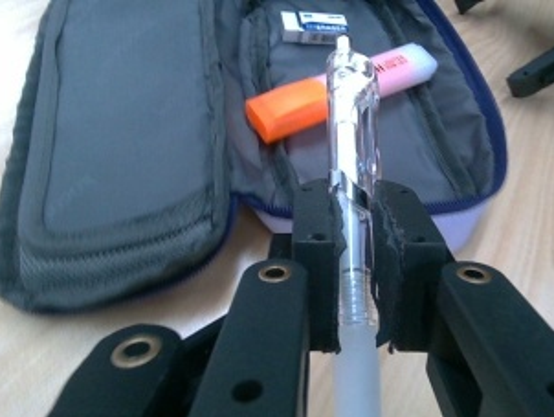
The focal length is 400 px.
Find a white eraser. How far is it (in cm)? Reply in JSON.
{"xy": [318, 24], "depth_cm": 25.1}
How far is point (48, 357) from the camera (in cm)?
15.4
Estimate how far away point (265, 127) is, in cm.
19.4
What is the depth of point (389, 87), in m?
0.223
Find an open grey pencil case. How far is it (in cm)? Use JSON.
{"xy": [123, 155], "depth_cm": 17.2}
